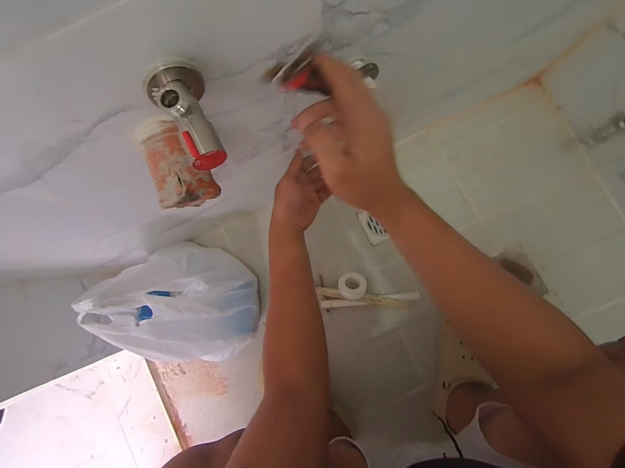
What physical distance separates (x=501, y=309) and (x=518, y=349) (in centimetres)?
3.9

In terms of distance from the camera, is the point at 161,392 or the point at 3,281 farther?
the point at 161,392

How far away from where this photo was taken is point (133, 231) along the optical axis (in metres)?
0.527

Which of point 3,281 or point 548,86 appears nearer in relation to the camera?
point 3,281

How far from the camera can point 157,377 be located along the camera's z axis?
0.670 m

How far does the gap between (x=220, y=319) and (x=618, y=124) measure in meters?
0.893

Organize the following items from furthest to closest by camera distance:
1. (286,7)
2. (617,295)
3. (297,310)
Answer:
(617,295), (297,310), (286,7)

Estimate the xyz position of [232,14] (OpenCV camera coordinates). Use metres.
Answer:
(-0.067, -0.182, 0.226)

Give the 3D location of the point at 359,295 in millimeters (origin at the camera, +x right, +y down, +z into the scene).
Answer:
(113, 147, 648)

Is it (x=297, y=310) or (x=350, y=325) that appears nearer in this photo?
(x=297, y=310)

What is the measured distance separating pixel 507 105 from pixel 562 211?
29.3 centimetres

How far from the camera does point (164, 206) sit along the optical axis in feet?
0.881

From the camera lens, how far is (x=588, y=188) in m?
0.663

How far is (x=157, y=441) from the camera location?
26.71 inches

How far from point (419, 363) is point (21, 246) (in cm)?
82.3

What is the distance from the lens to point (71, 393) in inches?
26.85

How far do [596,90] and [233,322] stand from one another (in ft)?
3.048

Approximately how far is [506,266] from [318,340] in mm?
541

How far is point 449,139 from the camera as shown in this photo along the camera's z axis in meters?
0.705

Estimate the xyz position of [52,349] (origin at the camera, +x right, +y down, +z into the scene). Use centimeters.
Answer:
(-45.3, 20.2, 47.4)

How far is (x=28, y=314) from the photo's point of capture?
18.71 inches

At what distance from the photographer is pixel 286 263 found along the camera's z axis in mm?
429

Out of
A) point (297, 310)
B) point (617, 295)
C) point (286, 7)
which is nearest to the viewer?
point (286, 7)
